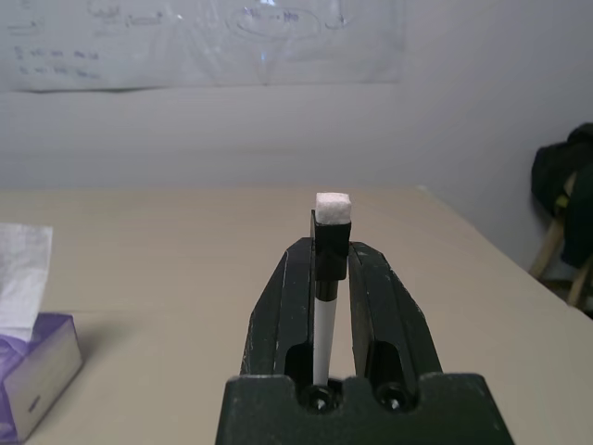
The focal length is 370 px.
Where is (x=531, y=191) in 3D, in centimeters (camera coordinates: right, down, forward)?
(93.4, -12.1, 141.4)

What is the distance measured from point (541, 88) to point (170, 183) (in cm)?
136.1

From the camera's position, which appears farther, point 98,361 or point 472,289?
point 472,289

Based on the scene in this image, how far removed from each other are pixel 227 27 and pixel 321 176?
0.587 metres

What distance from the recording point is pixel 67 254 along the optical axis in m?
0.626

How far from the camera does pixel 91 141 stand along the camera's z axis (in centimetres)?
128.4

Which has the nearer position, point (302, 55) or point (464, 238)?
point (464, 238)

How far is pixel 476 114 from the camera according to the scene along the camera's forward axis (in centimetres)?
129.0

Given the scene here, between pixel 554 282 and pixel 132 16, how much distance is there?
6.016 ft

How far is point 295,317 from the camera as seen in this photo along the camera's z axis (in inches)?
3.46

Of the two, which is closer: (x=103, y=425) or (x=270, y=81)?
(x=103, y=425)

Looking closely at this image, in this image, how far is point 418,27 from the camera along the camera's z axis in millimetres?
1179

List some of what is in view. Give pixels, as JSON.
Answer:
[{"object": "small white pen", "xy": [323, 319]}]

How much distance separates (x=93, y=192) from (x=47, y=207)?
136mm

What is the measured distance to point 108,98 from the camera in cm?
123.8

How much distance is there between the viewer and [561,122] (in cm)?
131.2

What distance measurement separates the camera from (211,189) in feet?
3.346

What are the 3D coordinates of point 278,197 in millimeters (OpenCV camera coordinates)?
(-36, -62, 929)
